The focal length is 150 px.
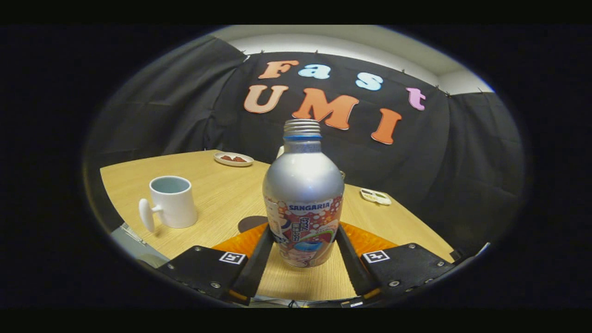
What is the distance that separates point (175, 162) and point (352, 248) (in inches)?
27.53

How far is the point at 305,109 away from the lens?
3.100ft

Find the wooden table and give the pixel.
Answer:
(222, 189)

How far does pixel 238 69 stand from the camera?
3.102ft

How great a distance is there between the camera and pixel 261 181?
2.015 feet

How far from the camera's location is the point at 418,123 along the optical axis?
2.586ft

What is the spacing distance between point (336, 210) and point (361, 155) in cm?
89.6

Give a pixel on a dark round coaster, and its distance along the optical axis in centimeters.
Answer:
(251,223), 29.4 centimeters

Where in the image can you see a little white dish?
(375, 197)

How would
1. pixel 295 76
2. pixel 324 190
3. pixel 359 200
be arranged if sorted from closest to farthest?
pixel 324 190
pixel 359 200
pixel 295 76

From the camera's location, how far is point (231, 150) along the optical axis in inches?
43.76

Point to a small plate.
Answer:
(233, 159)

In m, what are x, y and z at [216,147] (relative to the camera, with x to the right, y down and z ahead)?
(-0.694, -0.204, 1.084)

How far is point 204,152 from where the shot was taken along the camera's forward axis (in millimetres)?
808

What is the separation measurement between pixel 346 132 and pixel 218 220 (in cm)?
89.9

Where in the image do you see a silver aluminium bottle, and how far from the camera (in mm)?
[303,185], 99 mm

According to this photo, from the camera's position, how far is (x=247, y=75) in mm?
989

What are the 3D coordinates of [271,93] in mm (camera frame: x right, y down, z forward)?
(-218, -662, 977)

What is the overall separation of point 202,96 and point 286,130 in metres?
1.24

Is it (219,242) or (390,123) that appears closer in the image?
(219,242)

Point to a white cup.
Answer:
(172, 201)

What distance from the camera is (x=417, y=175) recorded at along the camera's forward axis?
0.84m

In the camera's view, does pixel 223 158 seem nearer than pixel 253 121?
Yes
